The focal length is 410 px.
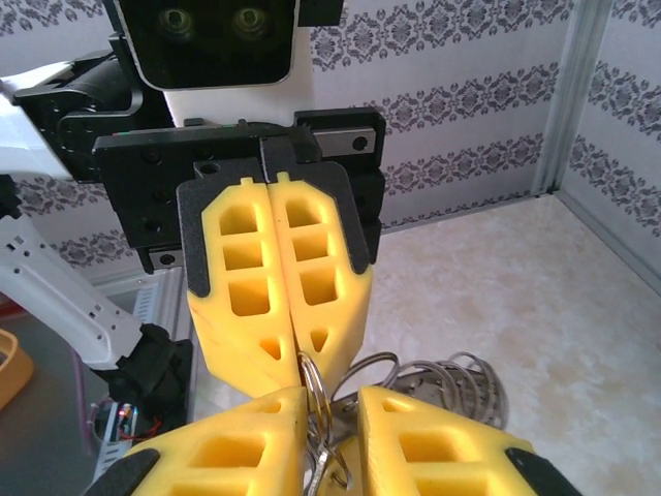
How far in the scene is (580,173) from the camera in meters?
0.772

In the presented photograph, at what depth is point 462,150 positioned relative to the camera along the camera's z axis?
78.6cm

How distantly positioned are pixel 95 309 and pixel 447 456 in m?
0.476

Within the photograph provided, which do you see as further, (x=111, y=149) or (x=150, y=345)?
(x=150, y=345)

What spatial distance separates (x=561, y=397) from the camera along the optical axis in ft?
1.685

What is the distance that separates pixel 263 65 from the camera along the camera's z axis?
0.122m

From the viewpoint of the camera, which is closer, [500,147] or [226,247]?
[226,247]

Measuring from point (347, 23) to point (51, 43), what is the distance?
415 millimetres

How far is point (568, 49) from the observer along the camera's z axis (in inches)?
26.78

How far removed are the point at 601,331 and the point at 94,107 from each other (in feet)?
2.139

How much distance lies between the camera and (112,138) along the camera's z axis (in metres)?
0.130

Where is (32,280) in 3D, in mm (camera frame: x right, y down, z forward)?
(-296, 28, 399)

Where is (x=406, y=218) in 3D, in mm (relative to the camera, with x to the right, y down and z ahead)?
(162, -72, 872)

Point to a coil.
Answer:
(454, 382)

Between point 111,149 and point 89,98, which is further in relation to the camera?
point 89,98

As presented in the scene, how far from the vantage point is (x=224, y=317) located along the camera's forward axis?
103 mm

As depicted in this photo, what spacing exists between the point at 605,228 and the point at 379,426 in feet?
2.663

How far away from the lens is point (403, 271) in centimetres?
71.7
